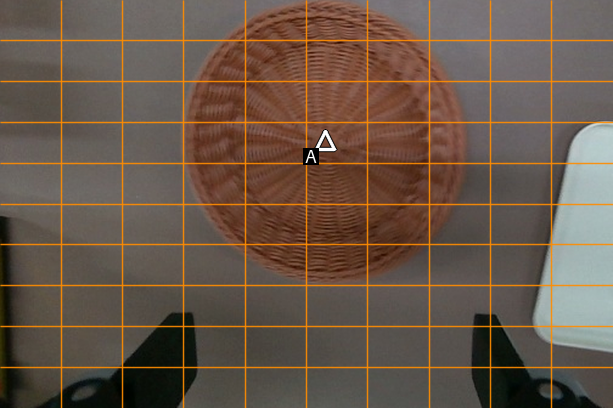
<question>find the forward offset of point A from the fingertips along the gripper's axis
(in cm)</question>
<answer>~37.1 centimeters</answer>
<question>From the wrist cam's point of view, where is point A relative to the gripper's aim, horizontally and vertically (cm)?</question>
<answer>left by 3.9 centimeters and up by 2.5 centimeters</answer>
